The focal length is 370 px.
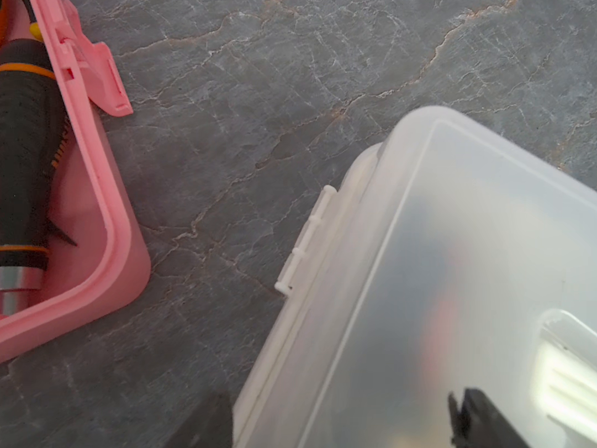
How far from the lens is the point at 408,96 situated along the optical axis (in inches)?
10.81

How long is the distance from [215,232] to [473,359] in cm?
16.7

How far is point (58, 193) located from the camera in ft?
0.752

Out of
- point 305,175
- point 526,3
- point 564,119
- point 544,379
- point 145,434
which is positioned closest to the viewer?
point 544,379

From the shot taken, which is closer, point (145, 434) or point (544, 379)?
point (544, 379)

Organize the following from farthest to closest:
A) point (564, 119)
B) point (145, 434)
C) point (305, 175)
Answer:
point (564, 119) > point (305, 175) > point (145, 434)

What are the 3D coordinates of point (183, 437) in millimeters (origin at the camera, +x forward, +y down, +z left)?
(83, 41, 23)

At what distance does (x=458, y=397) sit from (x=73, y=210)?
0.719 ft

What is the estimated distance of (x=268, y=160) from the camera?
9.83 inches

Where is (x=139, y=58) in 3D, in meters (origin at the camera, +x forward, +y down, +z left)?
(0.259, -0.106, 0.106)

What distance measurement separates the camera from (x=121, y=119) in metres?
0.247

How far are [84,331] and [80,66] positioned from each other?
5.05 inches

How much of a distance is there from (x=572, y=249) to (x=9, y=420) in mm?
257

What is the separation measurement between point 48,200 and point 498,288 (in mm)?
224

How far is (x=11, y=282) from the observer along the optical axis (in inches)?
7.71

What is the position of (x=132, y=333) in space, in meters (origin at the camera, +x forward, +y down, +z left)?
(0.216, 0.055, 0.088)

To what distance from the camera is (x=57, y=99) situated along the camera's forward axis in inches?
8.52

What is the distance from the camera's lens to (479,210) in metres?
0.114

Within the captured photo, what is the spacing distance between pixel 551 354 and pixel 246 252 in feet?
0.548

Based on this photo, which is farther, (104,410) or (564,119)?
(564,119)

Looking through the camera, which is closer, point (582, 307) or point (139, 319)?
point (582, 307)

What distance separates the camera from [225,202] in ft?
0.785

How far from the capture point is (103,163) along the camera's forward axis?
16.5 centimetres
